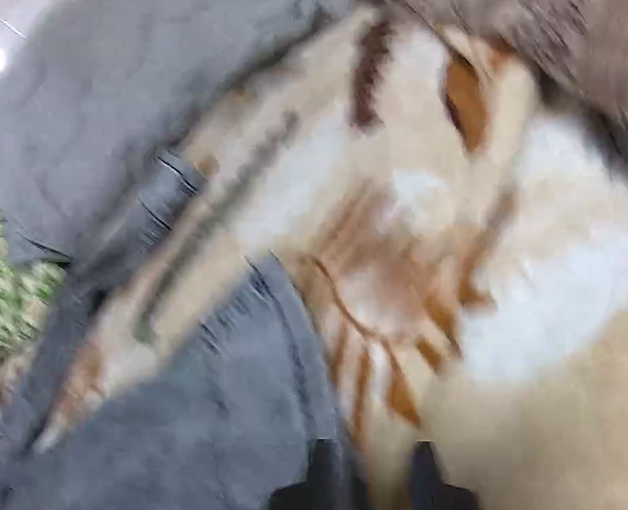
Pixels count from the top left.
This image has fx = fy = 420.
distance from camera to the point at [76, 356] ... 0.426 meters.
distance from camera to the point at [497, 210] ... 0.165 meters.
lens-to-pants near [192, 455] distance ... 0.199 meters.
